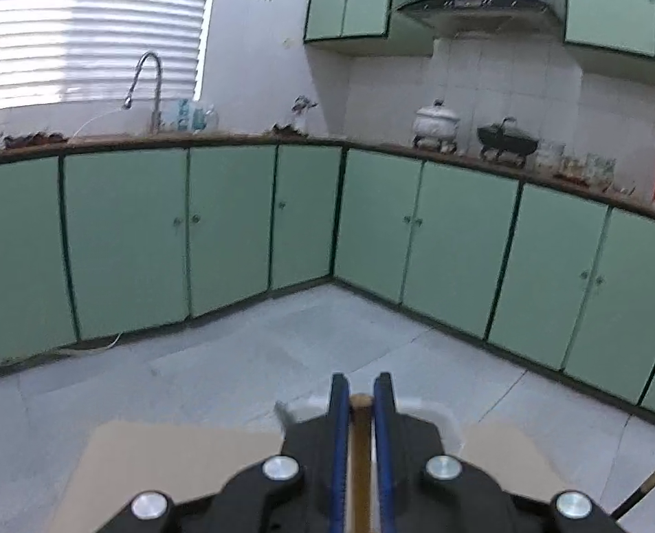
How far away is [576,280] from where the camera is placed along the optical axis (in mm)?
1411

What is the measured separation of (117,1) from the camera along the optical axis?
5.060 feet

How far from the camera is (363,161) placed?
2.077 meters

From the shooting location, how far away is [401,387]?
1461mm

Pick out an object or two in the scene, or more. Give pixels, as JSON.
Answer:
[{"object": "black chopstick", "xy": [640, 494]}]

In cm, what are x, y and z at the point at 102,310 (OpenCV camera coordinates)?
(-86.3, 15.7, 144.3)

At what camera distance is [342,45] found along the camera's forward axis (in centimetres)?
233.7

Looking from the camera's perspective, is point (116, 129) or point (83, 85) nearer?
point (83, 85)

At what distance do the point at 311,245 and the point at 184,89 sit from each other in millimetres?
1076

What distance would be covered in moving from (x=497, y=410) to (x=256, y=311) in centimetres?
114.9

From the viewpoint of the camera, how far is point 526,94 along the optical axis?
1913 millimetres

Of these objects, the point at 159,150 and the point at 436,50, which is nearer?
the point at 159,150

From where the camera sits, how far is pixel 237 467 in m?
0.423

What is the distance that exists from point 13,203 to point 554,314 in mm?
2018

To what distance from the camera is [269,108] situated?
2387 mm

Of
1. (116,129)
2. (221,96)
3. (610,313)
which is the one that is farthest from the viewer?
(221,96)

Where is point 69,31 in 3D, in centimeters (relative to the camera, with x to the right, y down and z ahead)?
(-119.6, -107.4, 143.8)

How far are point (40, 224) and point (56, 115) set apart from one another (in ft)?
2.282
